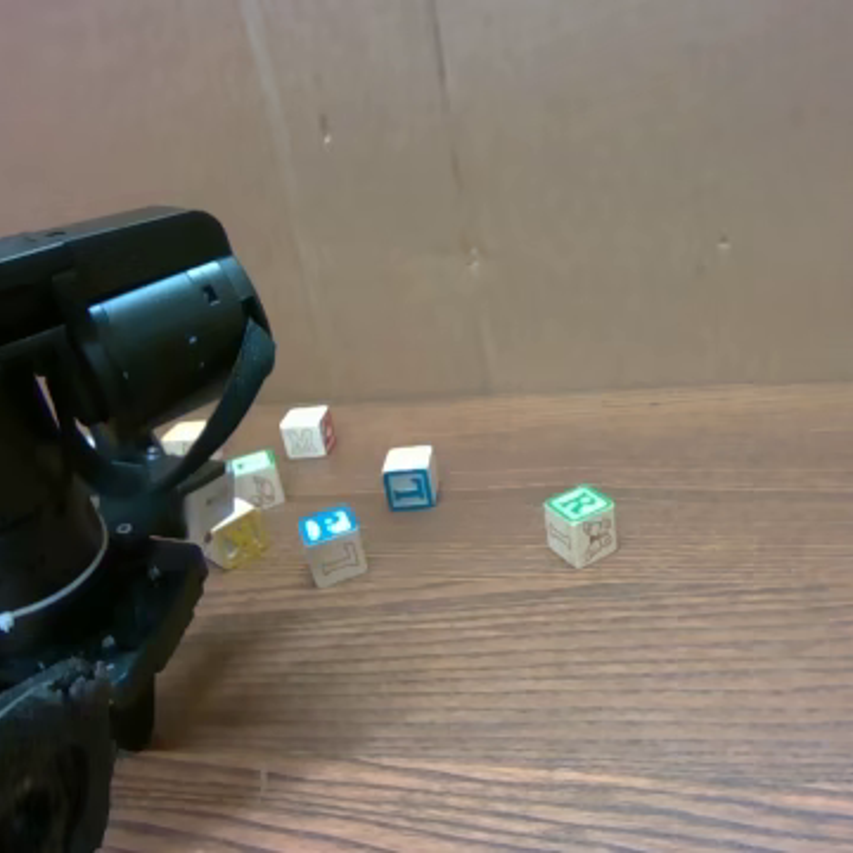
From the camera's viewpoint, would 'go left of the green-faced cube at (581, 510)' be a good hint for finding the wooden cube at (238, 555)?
yes
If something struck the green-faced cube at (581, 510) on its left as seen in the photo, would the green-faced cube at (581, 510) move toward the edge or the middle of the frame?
the edge
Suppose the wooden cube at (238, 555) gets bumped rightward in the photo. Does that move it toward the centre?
yes
